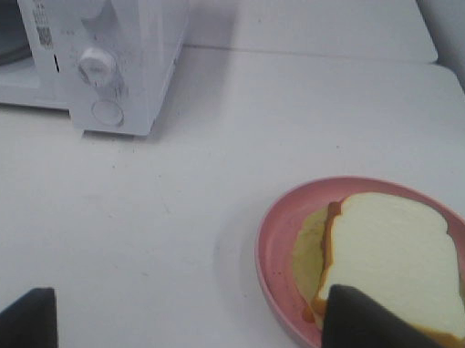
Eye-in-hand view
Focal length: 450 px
Must the jaws be moved left so they line up with the sandwich at (386, 260)?
1: No
2: Yes
Answer:
1: No
What's the fingertip-to-target distance if the target is the round pink plate at (274, 247)?
1: 51.9 cm
2: 19.1 cm
3: 31.5 cm
4: 11.6 cm
Answer:
3: 31.5 cm
depth of the sandwich at (386, 260)
1: 36.6 cm
2: 72.7 cm
Answer:
1: 36.6 cm
